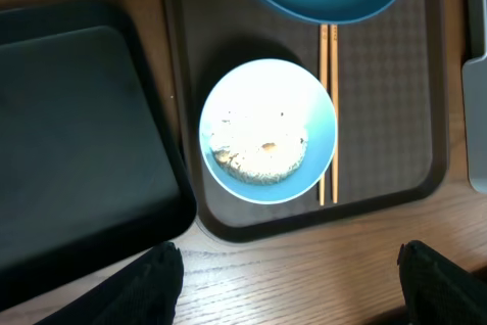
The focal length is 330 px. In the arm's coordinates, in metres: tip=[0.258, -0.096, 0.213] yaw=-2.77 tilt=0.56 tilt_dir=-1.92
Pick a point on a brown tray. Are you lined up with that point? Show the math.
Brown tray: pixel (228, 30)
Spot straight below the gripper: (193, 168)
Gap right in the picture ≈ 0.031 m
Gap up in the picture ≈ 0.126 m
Picture right, in the arm's axes = (cos(yaw), sin(yaw)) = (cos(-2.77), sin(-2.77)) = (-0.932, -0.363)
Picture up, in the arm's axes = (-sin(yaw), cos(yaw)) = (0.363, -0.932)
Move = gap right × picture right + gap up × picture up = 0.031 × (-0.932, -0.363) + 0.126 × (0.363, -0.932) = (0.017, -0.129) m
New position = tip + move = (0.258, -0.096) + (0.017, -0.129) = (0.275, -0.225) m
Distance to move = √(0.017² + (-0.129)²) = 0.130 m
Lined up (within 0.02 m)? 0.130 ≥ 0.02, so no
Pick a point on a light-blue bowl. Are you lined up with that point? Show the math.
Light-blue bowl: pixel (269, 84)
Spot straight below the gripper: (193, 168)
Gap right in the picture ≈ 0.062 m
Gap up in the picture ≈ 0.076 m
Picture right, in the arm's axes = (cos(yaw), sin(yaw)) = (cos(-2.77), sin(-2.77)) = (-0.932, -0.363)
Picture up, in the arm's axes = (-sin(yaw), cos(yaw)) = (0.363, -0.932)
Move = gap right × picture right + gap up × picture up = 0.062 × (-0.932, -0.363) + 0.076 × (0.363, -0.932) = (-0.030, -0.093) m
New position = tip + move = (0.258, -0.096) + (-0.030, -0.093) = (0.228, -0.189) m
Distance to move = √((-0.030)² + (-0.093)²) = 0.098 m
Lined up (within 0.02 m)? 0.098 ≥ 0.02, so no
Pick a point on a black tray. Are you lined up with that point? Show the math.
Black tray: pixel (76, 197)
Spot straight below the gripper: (193, 168)
Gap right in the picture ≈ -0.093 m
Gap up in the picture ≈ -0.022 m
Picture right, in the arm's axes = (cos(yaw), sin(yaw)) = (cos(-2.77), sin(-2.77)) = (-0.932, -0.363)
Picture up, in the arm's axes = (-sin(yaw), cos(yaw)) = (0.363, -0.932)
Move = gap right × picture right + gap up × picture up = -0.093 × (-0.932, -0.363) + (-0.022) × (0.363, -0.932) = (0.079, 0.054) m
New position = tip + move = (0.258, -0.096) + (0.079, 0.054) = (0.337, -0.042) m
Distance to move = √(0.079² + 0.054²) = 0.096 m
Lined up (within 0.02 m)? 0.096 ≥ 0.02, so no
